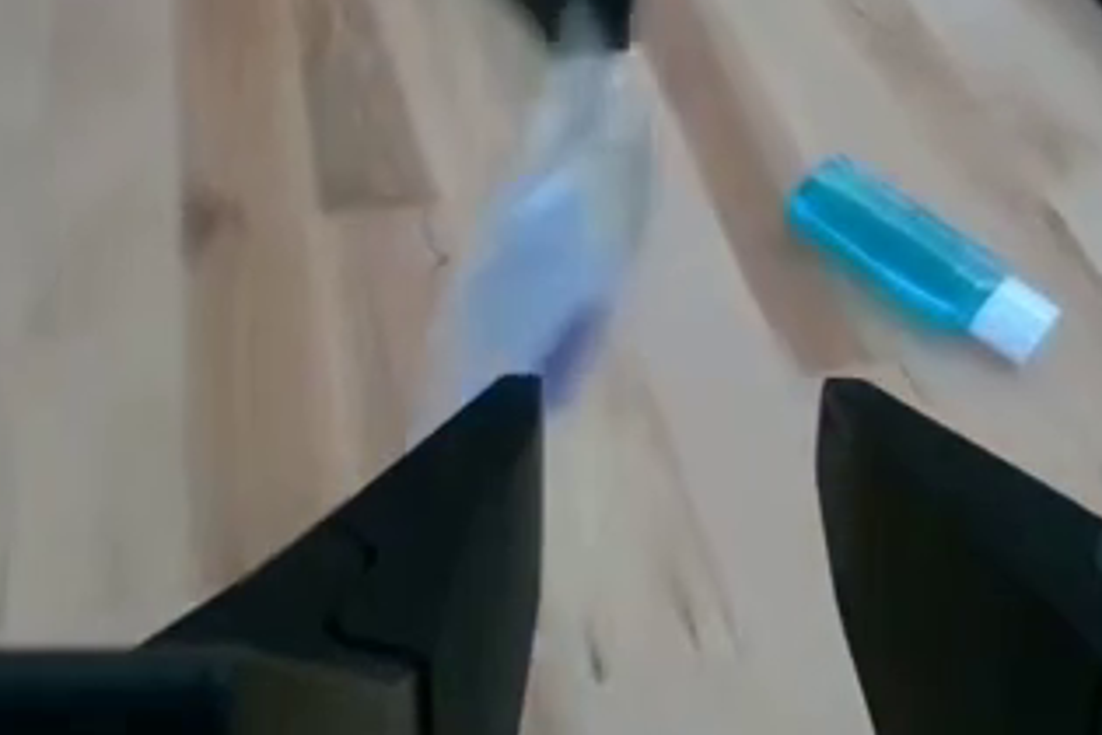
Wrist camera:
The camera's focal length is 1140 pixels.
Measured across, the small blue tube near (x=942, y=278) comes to 0.031 m.
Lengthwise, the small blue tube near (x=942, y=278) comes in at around 0.090 m.
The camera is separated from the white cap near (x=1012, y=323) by 0.355 m.
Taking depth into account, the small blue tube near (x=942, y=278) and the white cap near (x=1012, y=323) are 0.025 m apart.
